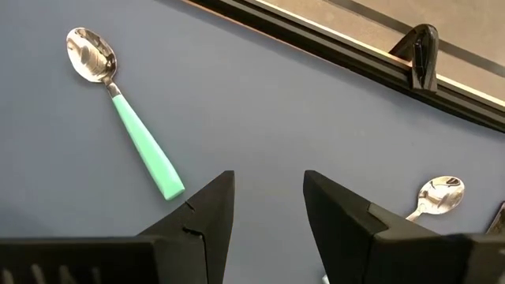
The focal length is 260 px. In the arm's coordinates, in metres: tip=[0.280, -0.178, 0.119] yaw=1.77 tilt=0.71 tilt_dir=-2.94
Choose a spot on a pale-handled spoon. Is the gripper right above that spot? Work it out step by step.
Pale-handled spoon: at (91, 55)
Going straight down, the gripper lands at: (264, 211)
Offset right in the image ≈ -0.168 m
Offset up in the image ≈ 0.144 m
Image right, in the arm's axes = (cos(yaw), sin(yaw)) = (cos(1.77), sin(1.77)) = (-0.198, 0.980)
Image up, in the arm's axes = (-sin(yaw), cos(yaw)) = (-0.980, -0.198)
Move = offset right · image right + offset up · image up = -0.168 · (-0.198, 0.980) + 0.144 · (-0.980, -0.198) = (-0.108, -0.193) m
Goal = tip + move = (0.280, -0.178) + (-0.108, -0.193) = (0.172, -0.371) m
Distance to move = √((-0.108)² + (-0.193)²) = 0.221 m
Lined up (within 0.02 m)? 0.221 ≥ 0.02, so no
